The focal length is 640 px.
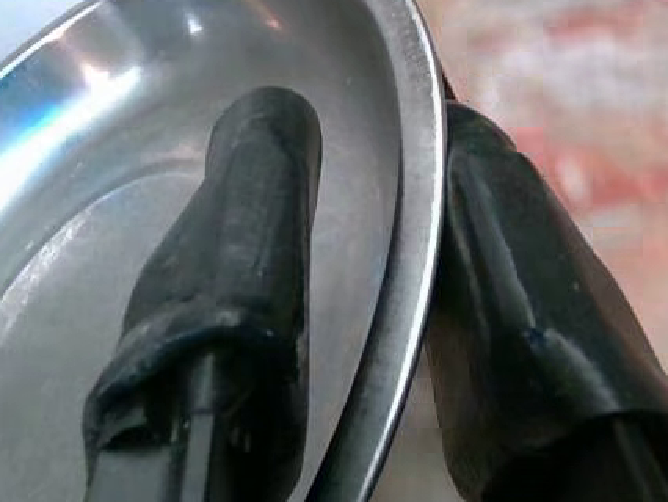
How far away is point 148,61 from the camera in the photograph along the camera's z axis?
0.637ft

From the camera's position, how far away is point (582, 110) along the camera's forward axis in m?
0.271

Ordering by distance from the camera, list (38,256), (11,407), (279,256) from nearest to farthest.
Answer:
(279,256) < (11,407) < (38,256)

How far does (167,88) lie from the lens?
191 mm

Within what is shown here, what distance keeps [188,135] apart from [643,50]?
0.714 feet

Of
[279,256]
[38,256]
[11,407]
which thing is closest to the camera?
[279,256]

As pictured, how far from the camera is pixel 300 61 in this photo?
0.480ft

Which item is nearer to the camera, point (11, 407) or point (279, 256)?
point (279, 256)

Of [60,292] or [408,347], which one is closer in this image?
[408,347]

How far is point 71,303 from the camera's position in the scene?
174mm

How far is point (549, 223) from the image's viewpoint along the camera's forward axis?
0.217 feet

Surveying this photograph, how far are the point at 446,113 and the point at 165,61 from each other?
0.441 feet

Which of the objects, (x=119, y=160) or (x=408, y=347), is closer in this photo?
(x=408, y=347)

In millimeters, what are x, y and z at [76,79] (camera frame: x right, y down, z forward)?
(-85, -56, 203)

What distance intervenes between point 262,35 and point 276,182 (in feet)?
0.341

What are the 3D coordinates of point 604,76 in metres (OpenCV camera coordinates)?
(0.124, -0.080, 0.280)

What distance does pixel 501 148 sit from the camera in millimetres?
76

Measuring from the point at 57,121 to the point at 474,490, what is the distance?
189mm

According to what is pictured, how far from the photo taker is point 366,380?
6.7 centimetres

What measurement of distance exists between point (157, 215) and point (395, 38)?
0.098m

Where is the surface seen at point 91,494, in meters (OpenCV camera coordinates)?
(-0.024, 0.024, 0.065)

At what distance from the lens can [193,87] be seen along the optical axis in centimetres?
18.3
